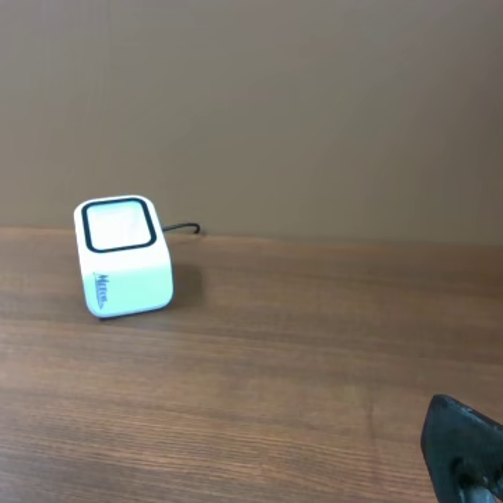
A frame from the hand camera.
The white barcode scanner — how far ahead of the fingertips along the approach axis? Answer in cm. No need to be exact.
Roughly 34 cm
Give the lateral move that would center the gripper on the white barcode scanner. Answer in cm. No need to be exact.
8 cm left
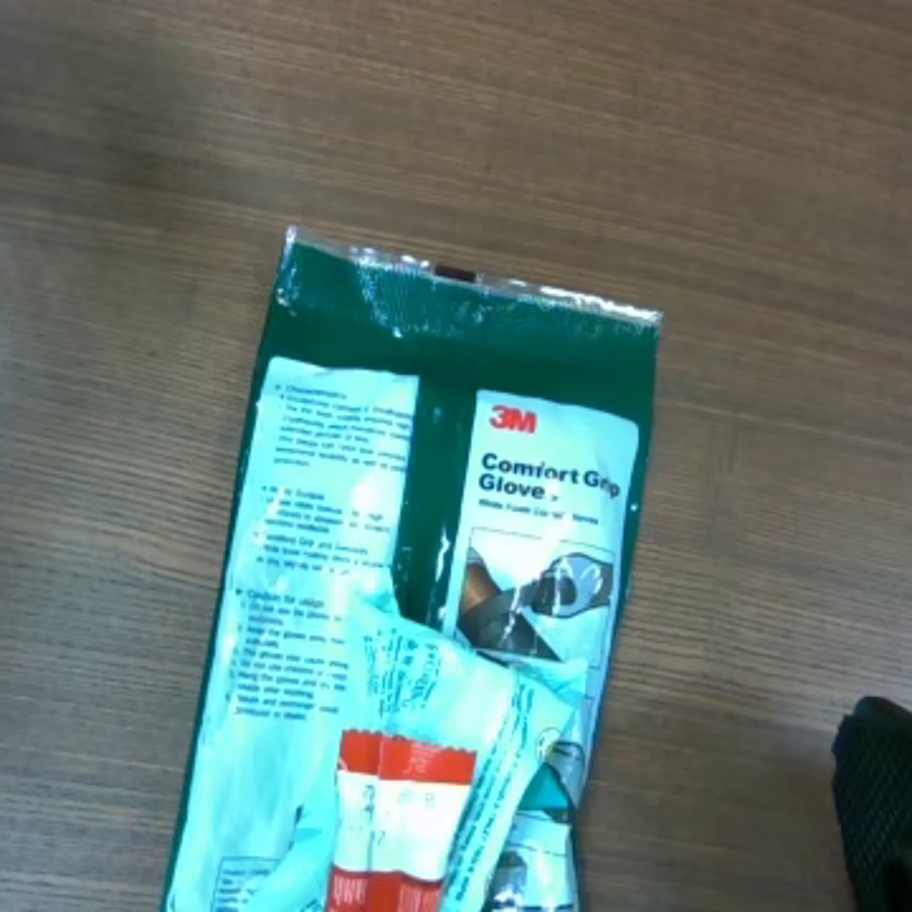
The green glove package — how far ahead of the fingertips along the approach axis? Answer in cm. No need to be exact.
Roughly 16 cm
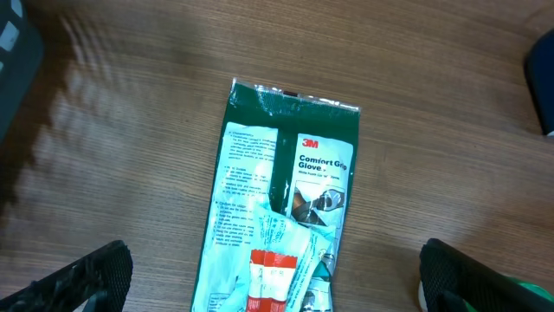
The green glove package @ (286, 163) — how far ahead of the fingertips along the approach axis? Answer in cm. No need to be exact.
Roughly 17 cm
